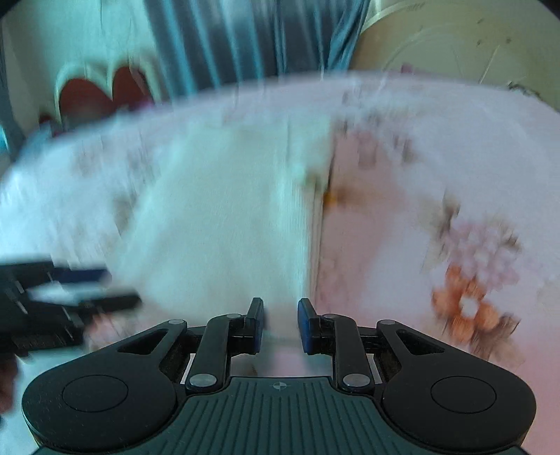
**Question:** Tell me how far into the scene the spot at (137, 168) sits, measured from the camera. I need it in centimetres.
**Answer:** 35.8

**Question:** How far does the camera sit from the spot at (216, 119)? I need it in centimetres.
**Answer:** 42.4

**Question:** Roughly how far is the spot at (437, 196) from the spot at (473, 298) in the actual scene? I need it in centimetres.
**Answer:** 11.9

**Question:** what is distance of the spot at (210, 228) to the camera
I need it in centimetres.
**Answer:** 19.7

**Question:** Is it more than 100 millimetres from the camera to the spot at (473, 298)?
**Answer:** yes

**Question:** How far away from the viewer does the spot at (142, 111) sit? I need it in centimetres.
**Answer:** 146.6

